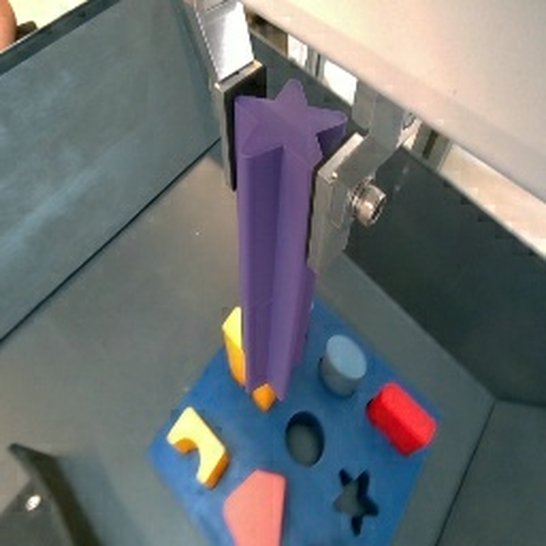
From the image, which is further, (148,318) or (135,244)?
(135,244)

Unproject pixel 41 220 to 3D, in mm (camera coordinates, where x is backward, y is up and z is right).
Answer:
(-458, 54, -313)

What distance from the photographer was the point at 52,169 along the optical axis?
46.1 cm

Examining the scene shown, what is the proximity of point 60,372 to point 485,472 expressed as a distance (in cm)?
52.4

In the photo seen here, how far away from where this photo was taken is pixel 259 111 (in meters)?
0.128

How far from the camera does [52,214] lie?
18.28 inches

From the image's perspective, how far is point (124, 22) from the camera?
49.9 cm

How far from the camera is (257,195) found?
127 mm

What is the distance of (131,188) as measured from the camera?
1.693 feet

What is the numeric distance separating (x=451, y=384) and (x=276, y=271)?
0.374 metres

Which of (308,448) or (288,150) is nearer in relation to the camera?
(288,150)

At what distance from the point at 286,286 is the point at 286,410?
23.6 centimetres

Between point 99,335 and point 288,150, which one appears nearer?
point 288,150

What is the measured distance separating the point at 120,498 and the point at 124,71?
445 millimetres

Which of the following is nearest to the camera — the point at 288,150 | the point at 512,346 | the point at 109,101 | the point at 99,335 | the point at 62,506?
the point at 288,150

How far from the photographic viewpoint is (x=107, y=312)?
464 mm

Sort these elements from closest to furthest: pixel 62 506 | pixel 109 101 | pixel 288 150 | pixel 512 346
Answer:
pixel 288 150, pixel 62 506, pixel 512 346, pixel 109 101

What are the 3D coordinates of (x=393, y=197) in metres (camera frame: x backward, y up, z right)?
(-0.414, 0.071, 0.158)

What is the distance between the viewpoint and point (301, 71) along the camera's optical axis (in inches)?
17.22

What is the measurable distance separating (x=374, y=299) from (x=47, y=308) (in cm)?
46.2

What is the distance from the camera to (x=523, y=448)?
36.2 cm

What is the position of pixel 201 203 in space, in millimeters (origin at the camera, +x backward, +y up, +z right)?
(-536, 84, -105)

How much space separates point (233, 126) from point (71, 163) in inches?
17.06
